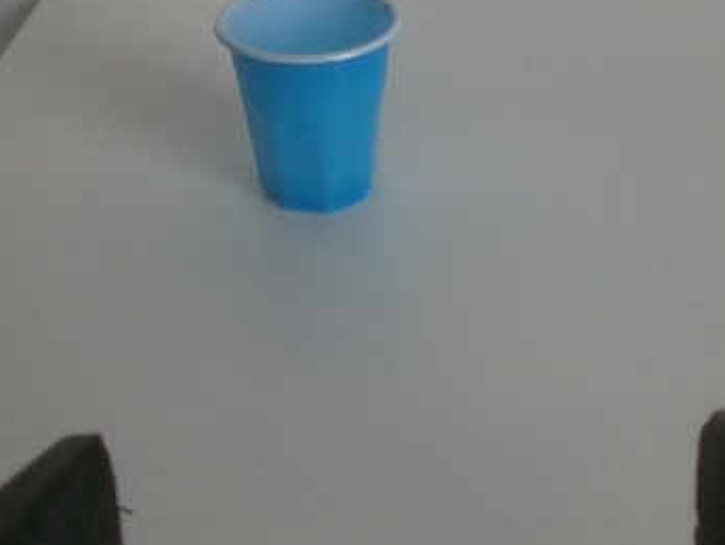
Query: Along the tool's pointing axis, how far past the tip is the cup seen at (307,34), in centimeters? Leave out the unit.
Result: 32.4
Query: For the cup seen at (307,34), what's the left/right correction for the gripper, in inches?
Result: left 1.5
